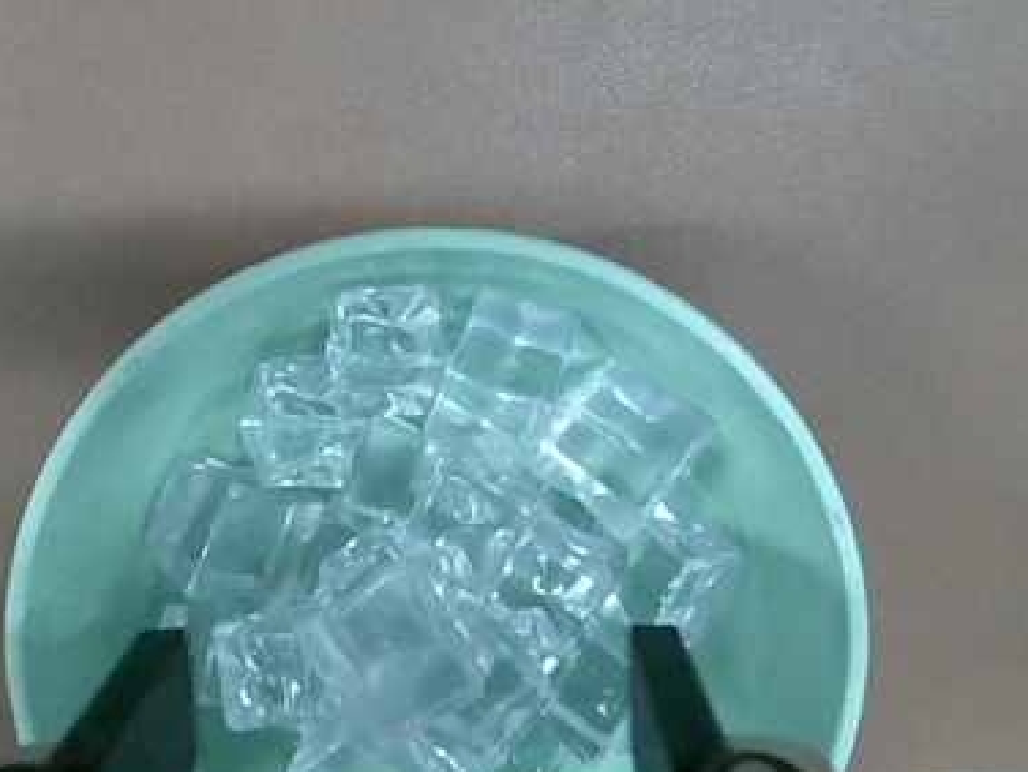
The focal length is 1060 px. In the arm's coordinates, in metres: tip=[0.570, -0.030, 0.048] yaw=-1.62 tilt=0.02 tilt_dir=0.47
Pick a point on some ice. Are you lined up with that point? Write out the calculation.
Ice: pixel (432, 571)
Where the gripper would land: (416, 617)
Gap right in the picture ≈ 0.003 m
Gap up in the picture ≈ 0.008 m
Picture right, in the arm's axes = (cos(yaw), sin(yaw)) = (cos(-1.62), sin(-1.62)) = (-0.049, -0.999)
Picture up, in the arm's axes = (-sin(yaw), cos(yaw)) = (0.999, -0.049)
Move = gap right × picture right + gap up × picture up = 0.003 × (-0.049, -0.999) + 0.008 × (0.999, -0.049) = (0.008, -0.003) m
Target = tip + move = (0.570, -0.030) + (0.008, -0.003) = (0.578, -0.033) m
Distance to move = √(0.008² + (-0.003)²) = 0.009 m
Lined up (within 0.02 m)? 0.009 < 0.02, so yes
